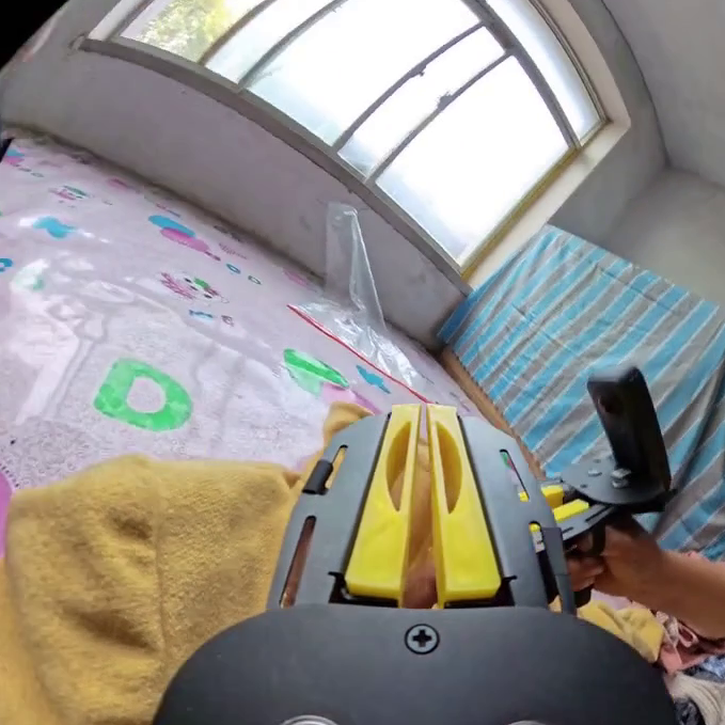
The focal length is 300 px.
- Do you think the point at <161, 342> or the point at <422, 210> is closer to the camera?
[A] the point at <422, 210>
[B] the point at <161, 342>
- B
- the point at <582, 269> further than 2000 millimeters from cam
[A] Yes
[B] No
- B
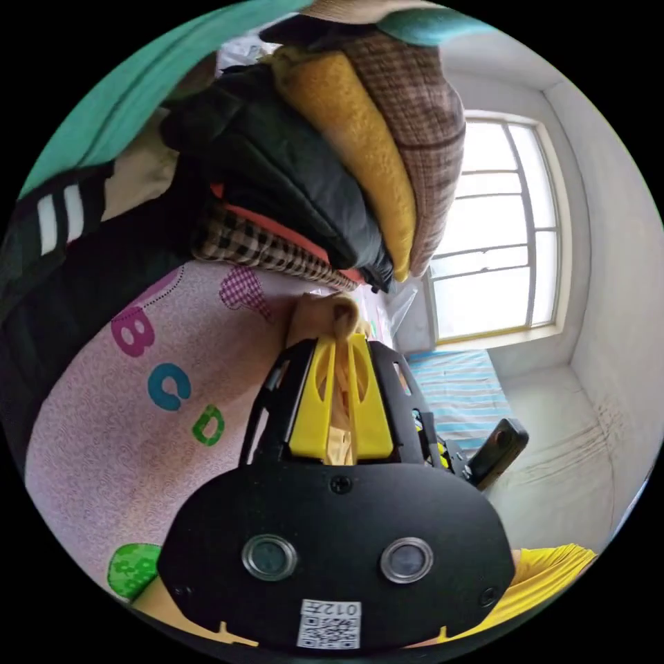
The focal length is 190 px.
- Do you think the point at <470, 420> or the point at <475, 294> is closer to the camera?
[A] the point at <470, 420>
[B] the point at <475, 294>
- A
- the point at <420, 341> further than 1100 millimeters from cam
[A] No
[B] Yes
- B
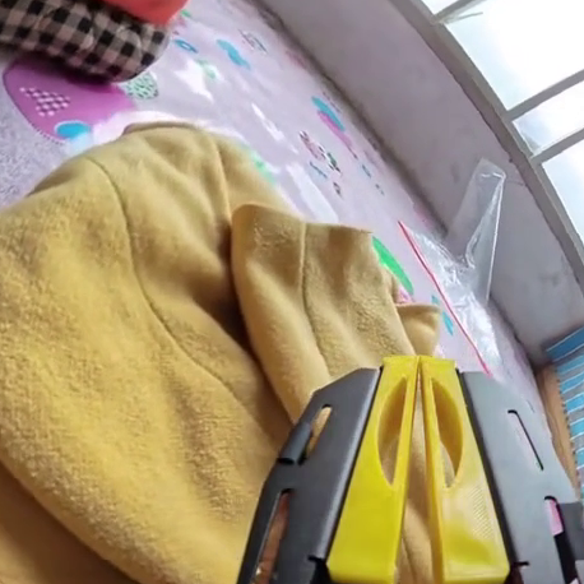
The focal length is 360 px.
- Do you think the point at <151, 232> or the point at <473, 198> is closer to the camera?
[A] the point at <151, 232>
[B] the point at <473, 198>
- A
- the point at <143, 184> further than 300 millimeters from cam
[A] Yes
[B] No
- B
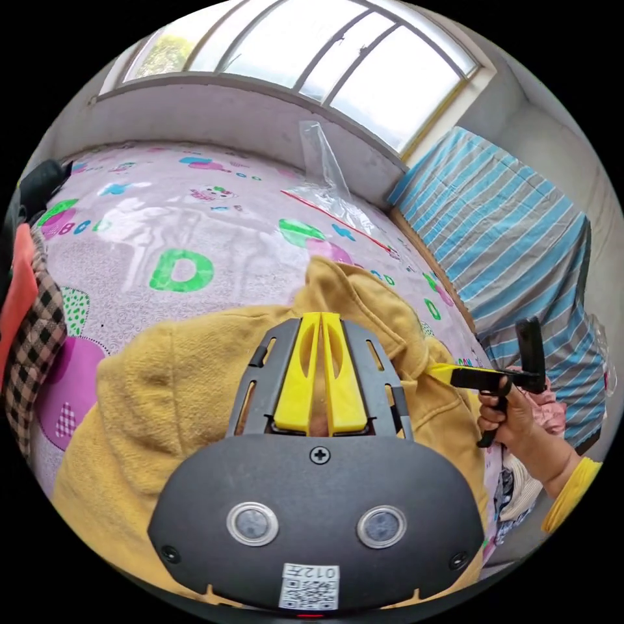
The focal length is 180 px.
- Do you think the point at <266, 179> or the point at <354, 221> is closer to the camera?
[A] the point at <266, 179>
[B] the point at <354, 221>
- A
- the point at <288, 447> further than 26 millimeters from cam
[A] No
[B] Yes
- B
